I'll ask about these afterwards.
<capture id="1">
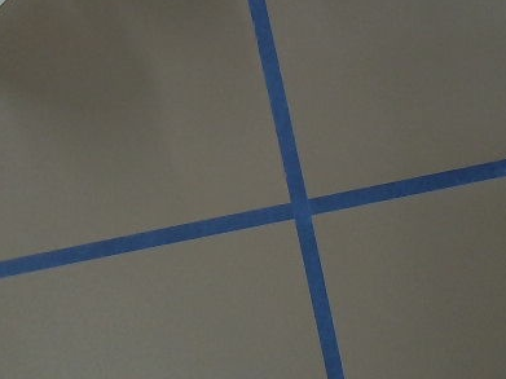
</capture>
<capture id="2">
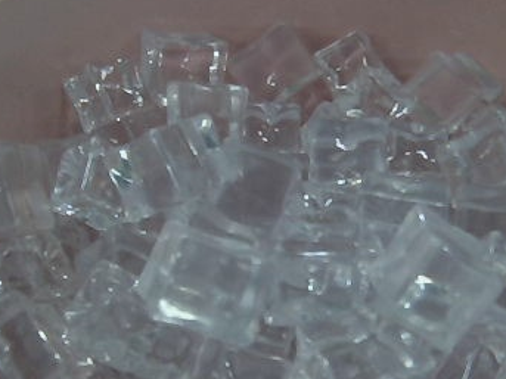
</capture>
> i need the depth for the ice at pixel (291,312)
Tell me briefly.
It's 0.167m away.
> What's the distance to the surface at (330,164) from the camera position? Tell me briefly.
0.203m from the camera.
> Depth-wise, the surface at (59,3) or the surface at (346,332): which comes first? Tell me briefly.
That would be the surface at (346,332).
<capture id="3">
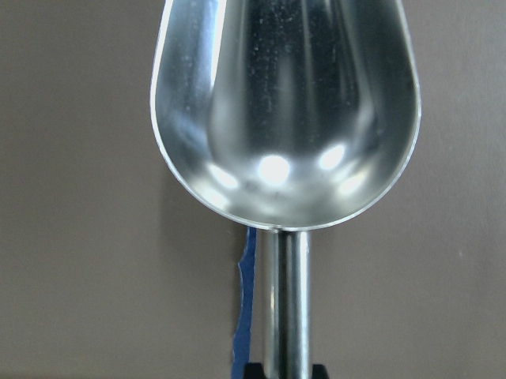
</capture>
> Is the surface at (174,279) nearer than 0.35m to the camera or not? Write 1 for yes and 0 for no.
1
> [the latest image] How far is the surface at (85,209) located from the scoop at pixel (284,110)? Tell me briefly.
It comes to 0.134m.
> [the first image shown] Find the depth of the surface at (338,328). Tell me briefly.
About 0.358m from the camera.
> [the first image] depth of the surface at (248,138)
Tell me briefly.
About 0.350m.
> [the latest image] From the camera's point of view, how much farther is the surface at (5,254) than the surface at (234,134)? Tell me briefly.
Close to 0.072m.
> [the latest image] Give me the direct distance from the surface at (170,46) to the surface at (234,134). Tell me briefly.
Around 0.038m, point to point.
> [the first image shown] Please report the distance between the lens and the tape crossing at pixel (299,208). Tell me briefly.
Close to 0.353m.
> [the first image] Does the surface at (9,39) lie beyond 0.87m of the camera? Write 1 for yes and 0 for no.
0
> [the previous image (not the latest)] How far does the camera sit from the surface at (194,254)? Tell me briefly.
Somewhere near 0.169m.
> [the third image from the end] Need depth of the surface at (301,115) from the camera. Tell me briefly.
0.348m or so.
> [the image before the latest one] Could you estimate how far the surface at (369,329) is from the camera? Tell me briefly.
Depth: 0.162m.
